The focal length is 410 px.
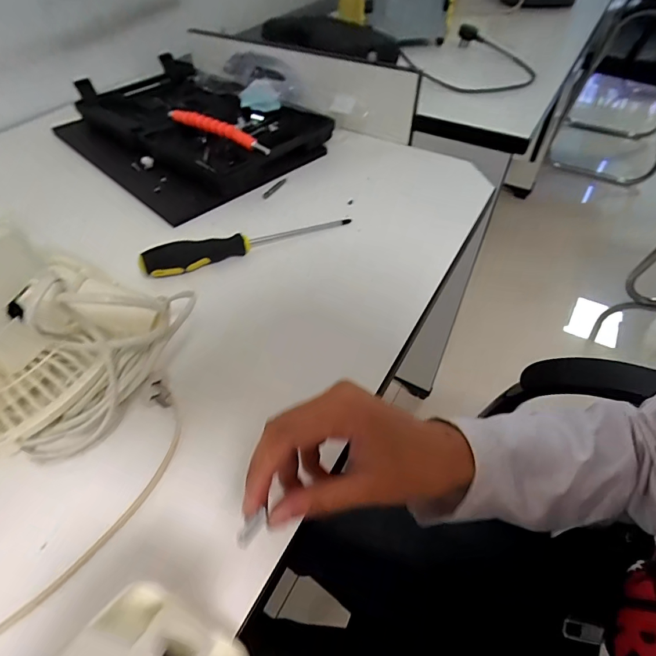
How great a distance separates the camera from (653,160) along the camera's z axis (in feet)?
6.070

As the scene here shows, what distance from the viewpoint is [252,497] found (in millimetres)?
209

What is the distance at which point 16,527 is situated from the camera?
25.6 cm

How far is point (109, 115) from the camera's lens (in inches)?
22.01

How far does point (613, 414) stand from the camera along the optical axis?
1.021 ft

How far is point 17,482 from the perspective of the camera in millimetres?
269

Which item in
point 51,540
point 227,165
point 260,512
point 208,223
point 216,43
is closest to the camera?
point 260,512

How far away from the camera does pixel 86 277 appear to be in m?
0.262

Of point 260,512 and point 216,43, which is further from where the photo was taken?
point 216,43

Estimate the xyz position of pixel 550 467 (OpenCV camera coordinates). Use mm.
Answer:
(145, 91, 266)

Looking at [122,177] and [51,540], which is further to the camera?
[122,177]

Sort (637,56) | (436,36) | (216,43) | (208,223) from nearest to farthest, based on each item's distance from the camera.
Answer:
(208,223) → (216,43) → (436,36) → (637,56)

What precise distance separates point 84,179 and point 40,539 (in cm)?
45.0

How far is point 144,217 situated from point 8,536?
0.339 m

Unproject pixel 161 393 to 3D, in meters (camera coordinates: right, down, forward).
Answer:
(-0.122, 0.048, 0.300)

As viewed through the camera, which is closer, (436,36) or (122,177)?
(122,177)

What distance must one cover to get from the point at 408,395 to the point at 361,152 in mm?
704

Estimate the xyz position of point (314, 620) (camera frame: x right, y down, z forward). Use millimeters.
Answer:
(-15, 327, 457)

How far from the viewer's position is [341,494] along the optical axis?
214 millimetres

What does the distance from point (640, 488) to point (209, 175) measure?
1.635 feet

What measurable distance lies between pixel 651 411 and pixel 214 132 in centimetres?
53.5

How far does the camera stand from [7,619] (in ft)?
0.730

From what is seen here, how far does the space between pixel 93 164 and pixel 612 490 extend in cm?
67.4
